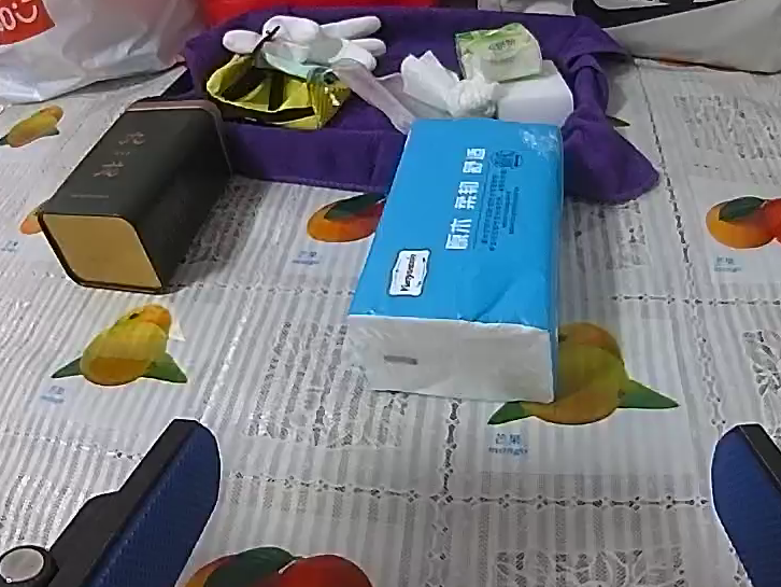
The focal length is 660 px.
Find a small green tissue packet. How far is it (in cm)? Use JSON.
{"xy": [497, 56], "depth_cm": 43.7}
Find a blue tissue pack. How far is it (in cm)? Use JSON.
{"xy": [455, 289], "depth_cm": 28.1}
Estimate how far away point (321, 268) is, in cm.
38.0
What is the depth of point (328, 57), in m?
0.506
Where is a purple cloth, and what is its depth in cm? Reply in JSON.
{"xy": [354, 153], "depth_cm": 41.7}
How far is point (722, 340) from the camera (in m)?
0.324
